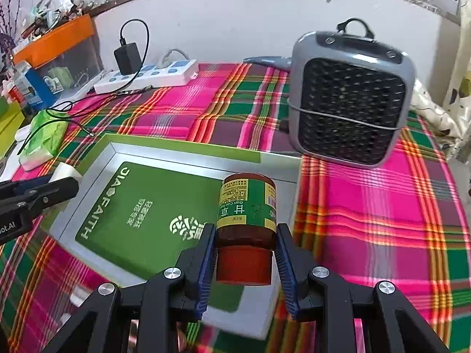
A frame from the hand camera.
> will need to grip the red-capped jar, how wide is it
Round it.
3 cm
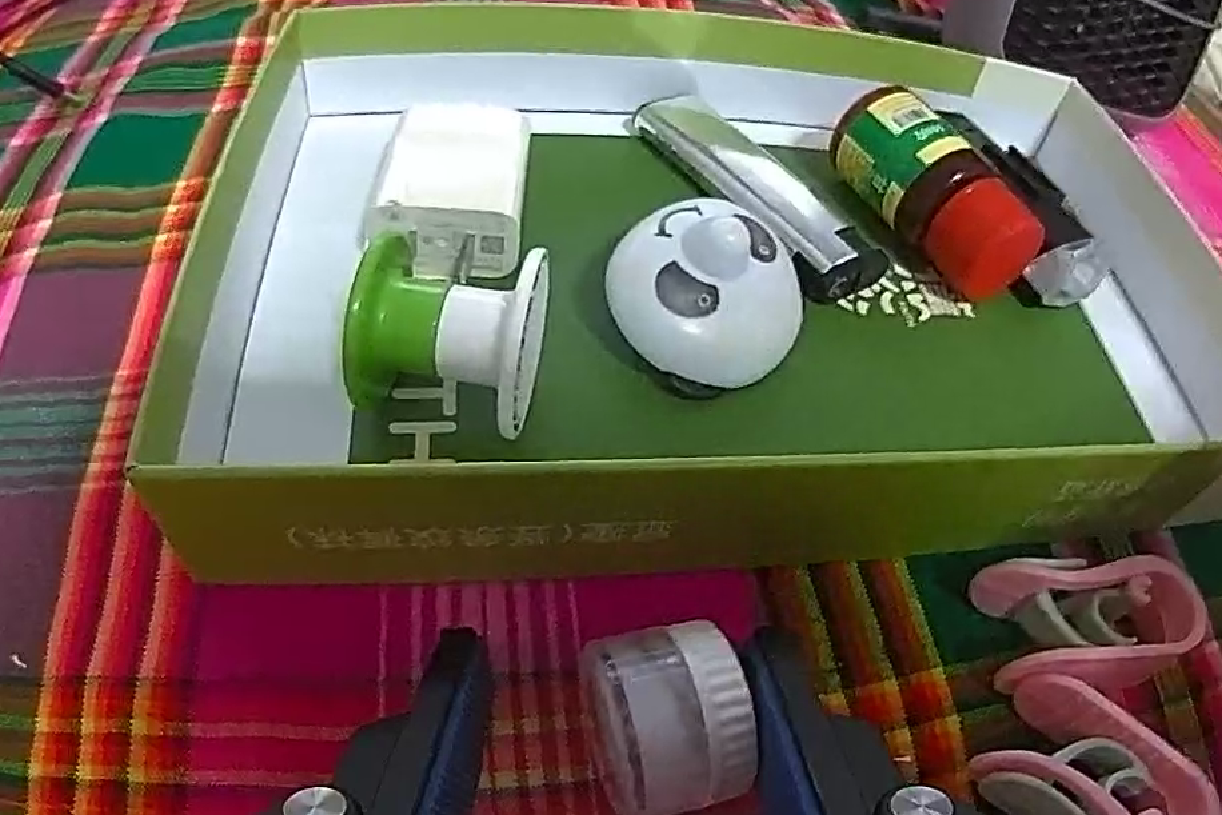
> will need to grip the white panda gadget, how wide is it
Round it.
4 cm
